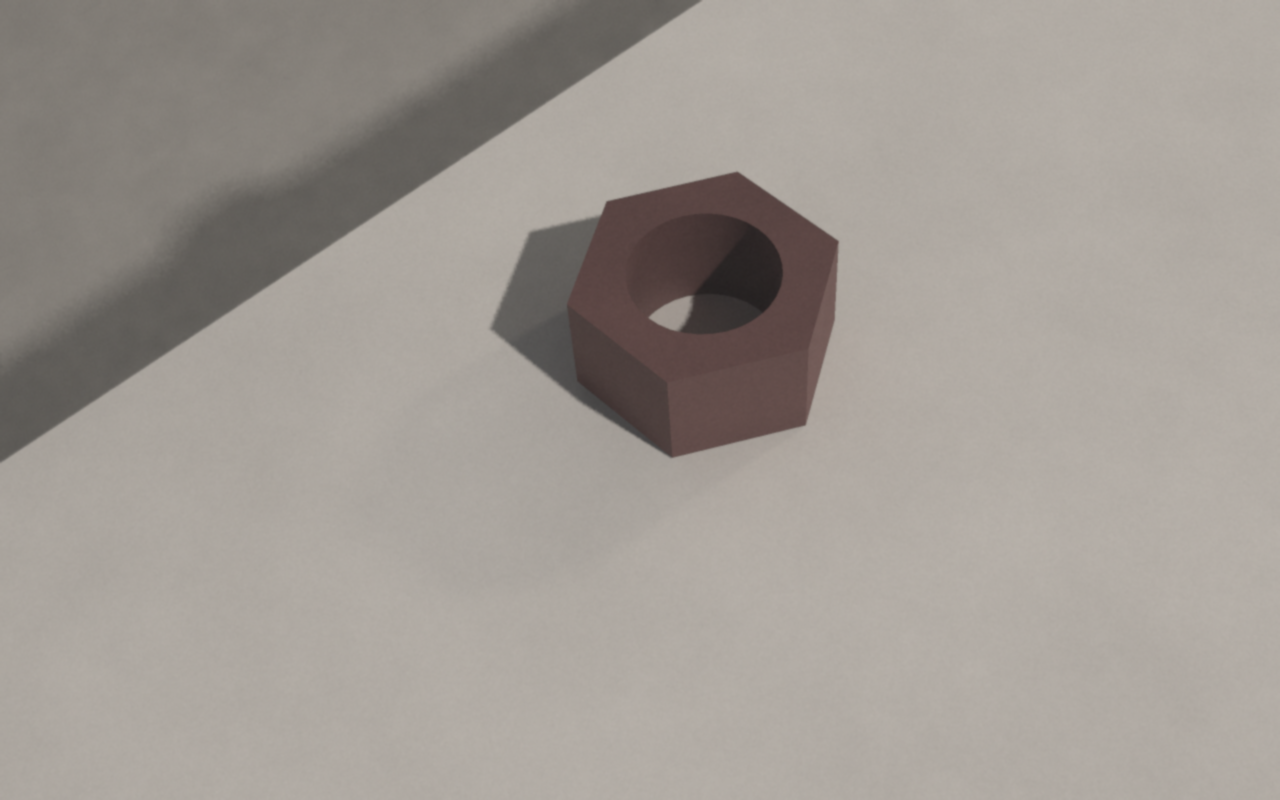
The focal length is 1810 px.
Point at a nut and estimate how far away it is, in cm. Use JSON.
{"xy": [698, 258], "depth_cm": 30.1}
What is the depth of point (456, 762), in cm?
26.0
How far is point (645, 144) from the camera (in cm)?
33.0
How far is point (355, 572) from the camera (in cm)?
28.0
